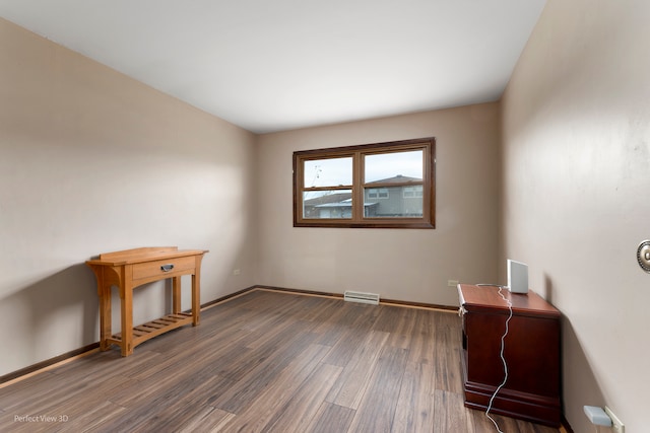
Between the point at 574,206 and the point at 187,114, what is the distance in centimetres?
378

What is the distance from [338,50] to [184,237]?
269 cm

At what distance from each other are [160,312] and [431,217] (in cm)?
345

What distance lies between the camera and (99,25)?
6.56 ft

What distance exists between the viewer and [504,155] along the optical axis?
9.75 feet

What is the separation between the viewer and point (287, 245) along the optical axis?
4.40 m

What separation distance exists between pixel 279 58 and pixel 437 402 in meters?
2.91

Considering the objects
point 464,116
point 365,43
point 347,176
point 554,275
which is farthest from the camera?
point 347,176

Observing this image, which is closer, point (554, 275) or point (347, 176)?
point (554, 275)

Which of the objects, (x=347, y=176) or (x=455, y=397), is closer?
(x=455, y=397)

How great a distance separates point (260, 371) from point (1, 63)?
293cm

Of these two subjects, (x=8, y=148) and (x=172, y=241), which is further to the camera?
(x=172, y=241)

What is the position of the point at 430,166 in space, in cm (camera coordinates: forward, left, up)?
(356, -138, 66)

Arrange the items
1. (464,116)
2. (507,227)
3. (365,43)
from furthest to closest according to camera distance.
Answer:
(464,116) > (507,227) > (365,43)

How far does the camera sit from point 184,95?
3145 mm

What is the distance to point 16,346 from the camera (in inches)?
77.9

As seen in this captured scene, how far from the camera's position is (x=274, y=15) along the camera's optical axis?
188cm

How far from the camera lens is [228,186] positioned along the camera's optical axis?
400cm

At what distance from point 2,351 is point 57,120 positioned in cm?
177

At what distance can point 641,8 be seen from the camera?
94 cm

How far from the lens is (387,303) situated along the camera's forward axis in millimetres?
3756

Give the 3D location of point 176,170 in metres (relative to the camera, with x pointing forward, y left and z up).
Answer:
(3.22, 1.77, 0.54)

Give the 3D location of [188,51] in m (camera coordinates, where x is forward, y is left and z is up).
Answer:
(2.29, 1.16, 1.41)
